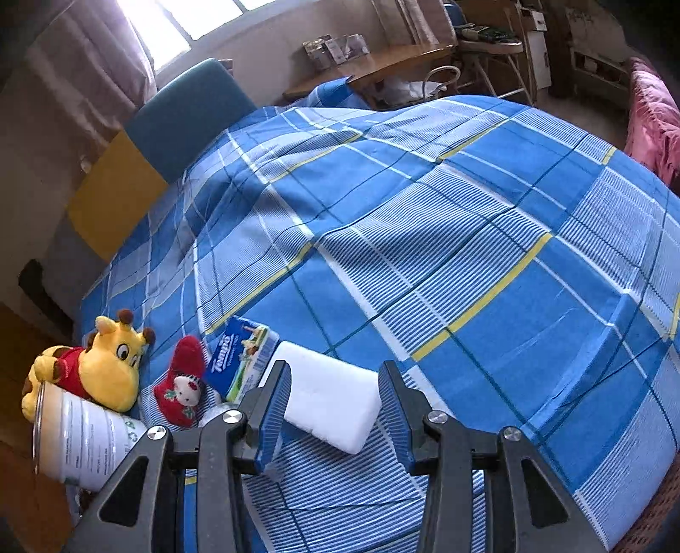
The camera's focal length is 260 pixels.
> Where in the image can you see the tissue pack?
column 242, row 357
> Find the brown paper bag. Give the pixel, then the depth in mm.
I can't find the brown paper bag in this picture.
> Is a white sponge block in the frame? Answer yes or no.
yes
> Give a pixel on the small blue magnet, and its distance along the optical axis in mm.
I can't tell, because I don't see any small blue magnet.
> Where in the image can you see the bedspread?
column 468, row 238
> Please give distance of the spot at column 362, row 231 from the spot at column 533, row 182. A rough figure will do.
196 millimeters
